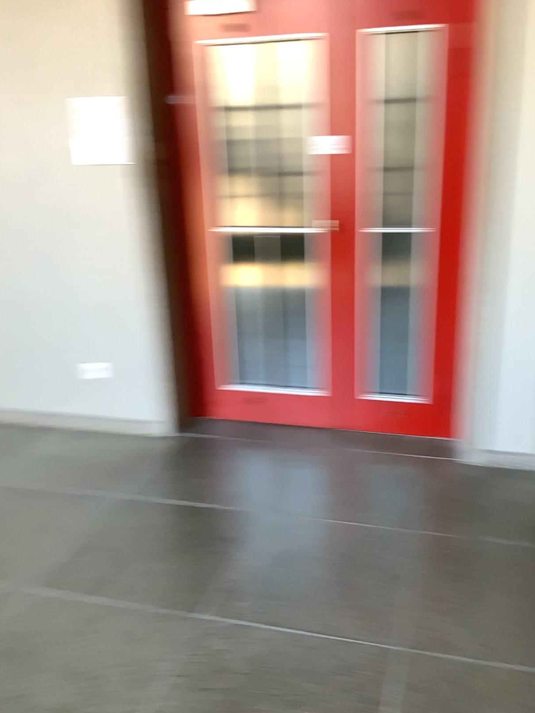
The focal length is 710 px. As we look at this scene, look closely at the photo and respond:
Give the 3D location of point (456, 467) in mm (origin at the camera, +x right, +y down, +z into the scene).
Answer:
(895, 527, 3320)

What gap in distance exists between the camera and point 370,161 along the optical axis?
3330 millimetres

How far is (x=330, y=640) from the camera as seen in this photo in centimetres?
223

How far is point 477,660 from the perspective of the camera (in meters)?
2.12

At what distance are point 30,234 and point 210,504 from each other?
1684 mm

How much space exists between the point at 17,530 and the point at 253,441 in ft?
4.13

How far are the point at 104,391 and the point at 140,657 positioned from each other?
1.92 meters

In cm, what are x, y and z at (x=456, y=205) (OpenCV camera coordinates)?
(83, -66, 308)

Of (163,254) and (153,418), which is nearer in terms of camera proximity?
(163,254)

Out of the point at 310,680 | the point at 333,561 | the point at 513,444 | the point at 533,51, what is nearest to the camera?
the point at 310,680

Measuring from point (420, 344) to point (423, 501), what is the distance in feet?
2.71

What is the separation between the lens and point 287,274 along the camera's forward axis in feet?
11.9

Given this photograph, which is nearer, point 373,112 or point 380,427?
point 373,112

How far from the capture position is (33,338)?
3.84m

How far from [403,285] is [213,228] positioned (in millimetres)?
990

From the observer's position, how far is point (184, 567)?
8.71ft

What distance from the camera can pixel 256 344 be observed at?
3.86 m

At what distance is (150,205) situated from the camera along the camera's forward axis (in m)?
3.68

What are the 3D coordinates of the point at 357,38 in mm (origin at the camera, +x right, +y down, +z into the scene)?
(401, -1423, 3179)

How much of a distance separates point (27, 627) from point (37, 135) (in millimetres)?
2316

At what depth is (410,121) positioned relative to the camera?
324cm

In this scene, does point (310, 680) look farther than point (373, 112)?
No

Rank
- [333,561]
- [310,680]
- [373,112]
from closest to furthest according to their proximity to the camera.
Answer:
[310,680]
[333,561]
[373,112]
